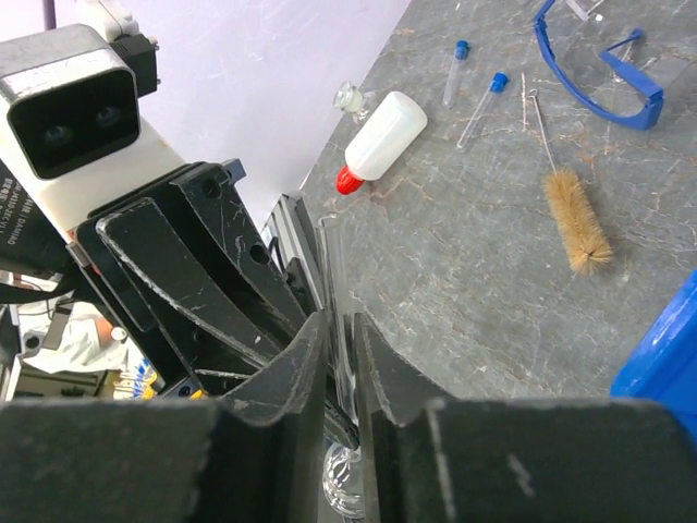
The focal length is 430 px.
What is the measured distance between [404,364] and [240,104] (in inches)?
29.42

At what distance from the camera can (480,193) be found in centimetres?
40.9

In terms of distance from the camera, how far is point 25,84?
13.2 centimetres

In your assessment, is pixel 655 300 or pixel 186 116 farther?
pixel 186 116

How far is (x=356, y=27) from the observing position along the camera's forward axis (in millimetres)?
723

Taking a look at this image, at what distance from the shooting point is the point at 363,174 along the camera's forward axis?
55.0 centimetres

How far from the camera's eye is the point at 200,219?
17.0 centimetres

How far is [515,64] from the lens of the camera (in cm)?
42.4

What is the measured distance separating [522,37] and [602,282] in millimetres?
280

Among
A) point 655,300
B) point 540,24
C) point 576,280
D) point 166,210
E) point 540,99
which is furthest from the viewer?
point 540,99

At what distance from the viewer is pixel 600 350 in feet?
0.903

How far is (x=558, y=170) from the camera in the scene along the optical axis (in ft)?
1.079

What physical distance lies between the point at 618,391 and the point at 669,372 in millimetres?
21

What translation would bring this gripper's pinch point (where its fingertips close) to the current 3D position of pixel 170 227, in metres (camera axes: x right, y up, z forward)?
(-0.065, 0.034, 0.013)

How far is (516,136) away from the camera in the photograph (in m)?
0.393

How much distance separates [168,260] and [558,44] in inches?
15.68

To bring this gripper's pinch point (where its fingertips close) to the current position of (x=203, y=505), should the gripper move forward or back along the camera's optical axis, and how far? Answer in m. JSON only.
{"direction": "back", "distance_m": 0.108}

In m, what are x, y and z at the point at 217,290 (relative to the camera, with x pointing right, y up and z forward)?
(-0.050, -0.011, 0.164)

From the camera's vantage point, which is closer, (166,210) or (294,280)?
(166,210)

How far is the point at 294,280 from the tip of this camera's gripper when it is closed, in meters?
0.526

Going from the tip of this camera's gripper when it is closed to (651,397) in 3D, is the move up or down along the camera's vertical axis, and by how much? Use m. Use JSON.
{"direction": "down", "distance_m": 0.037}

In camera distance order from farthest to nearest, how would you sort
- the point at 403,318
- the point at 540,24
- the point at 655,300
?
the point at 403,318, the point at 540,24, the point at 655,300

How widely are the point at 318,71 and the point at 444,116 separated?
34.3 centimetres

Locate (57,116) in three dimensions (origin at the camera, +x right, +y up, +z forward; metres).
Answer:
(-0.099, 0.050, 0.143)

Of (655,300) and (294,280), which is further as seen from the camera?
(294,280)

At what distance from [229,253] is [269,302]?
2.6 cm

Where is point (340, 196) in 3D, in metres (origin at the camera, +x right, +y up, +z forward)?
(-0.010, 0.101, 0.654)
